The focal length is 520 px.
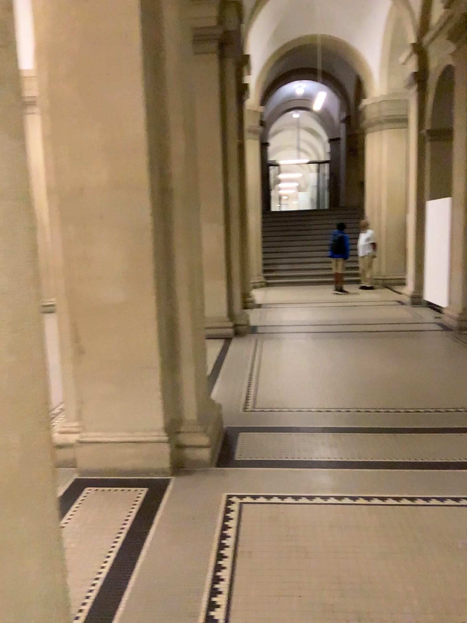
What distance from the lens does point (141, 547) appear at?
8.23 feet

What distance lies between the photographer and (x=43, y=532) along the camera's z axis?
117 cm

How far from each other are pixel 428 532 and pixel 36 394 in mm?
2195

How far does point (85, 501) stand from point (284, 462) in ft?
4.15

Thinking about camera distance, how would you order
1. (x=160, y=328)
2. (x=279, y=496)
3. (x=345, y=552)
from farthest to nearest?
(x=160, y=328), (x=279, y=496), (x=345, y=552)

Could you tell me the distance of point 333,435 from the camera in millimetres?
3795

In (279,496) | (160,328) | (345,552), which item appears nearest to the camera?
(345,552)

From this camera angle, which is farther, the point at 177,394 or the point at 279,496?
the point at 177,394

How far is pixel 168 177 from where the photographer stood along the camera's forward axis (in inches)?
125

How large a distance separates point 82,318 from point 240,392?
2019 millimetres

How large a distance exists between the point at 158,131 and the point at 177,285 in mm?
937

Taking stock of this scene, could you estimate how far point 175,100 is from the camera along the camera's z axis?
3129mm

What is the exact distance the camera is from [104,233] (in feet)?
10.2

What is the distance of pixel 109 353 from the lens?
127 inches

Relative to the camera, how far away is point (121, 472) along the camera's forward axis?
3.28 m

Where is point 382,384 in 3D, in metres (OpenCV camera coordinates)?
(1.38, 0.70, 4.85)

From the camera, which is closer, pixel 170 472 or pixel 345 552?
pixel 345 552

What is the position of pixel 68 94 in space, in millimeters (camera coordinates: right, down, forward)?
(-989, -1276, 3072)

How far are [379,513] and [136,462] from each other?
4.94ft

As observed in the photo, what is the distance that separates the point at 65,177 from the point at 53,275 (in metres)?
0.62

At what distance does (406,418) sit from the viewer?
4.06 meters

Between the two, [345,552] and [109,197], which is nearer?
[345,552]

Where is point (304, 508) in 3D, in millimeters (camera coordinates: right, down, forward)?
(378, 1082, 2812)
